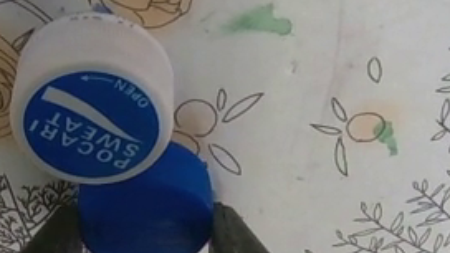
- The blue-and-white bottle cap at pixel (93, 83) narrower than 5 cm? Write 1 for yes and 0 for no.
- 1
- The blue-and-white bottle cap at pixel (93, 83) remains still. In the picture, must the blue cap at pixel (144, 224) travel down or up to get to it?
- Up.
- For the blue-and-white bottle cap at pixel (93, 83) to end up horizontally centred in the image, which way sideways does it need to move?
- Right.
